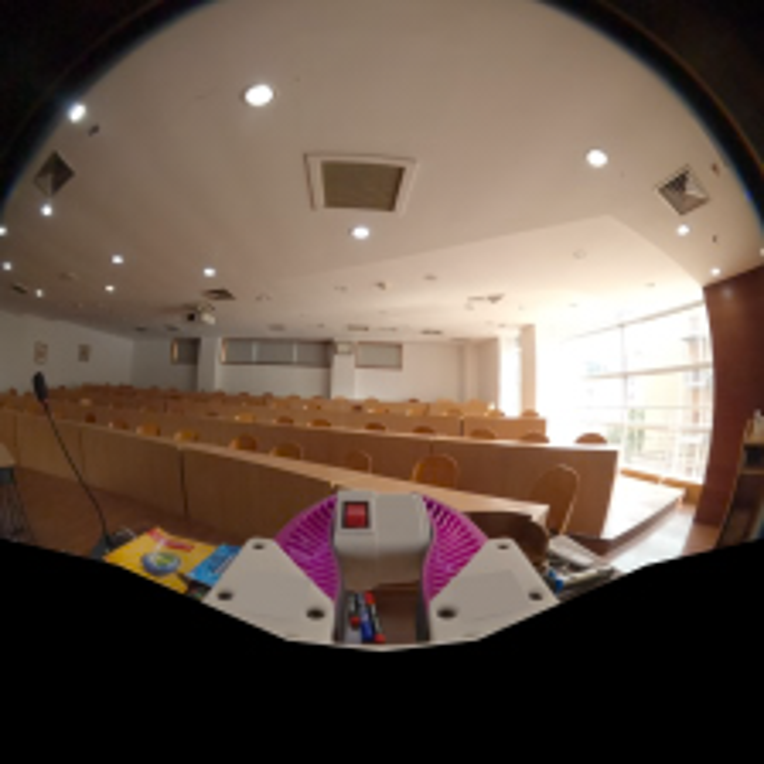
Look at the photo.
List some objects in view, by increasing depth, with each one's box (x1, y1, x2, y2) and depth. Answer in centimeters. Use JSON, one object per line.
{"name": "blue book", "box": [188, 546, 239, 587], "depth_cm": 45.4}
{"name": "wooden chair", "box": [529, 464, 580, 535], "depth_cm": 173.1}
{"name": "wooden chair", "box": [409, 454, 460, 488], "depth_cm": 242.8}
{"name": "wooden chair", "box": [344, 450, 372, 474], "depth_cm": 262.5}
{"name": "wooden chair", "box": [229, 433, 259, 450], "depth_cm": 308.3}
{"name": "ceiling projector", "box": [184, 304, 215, 324], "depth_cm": 354.9}

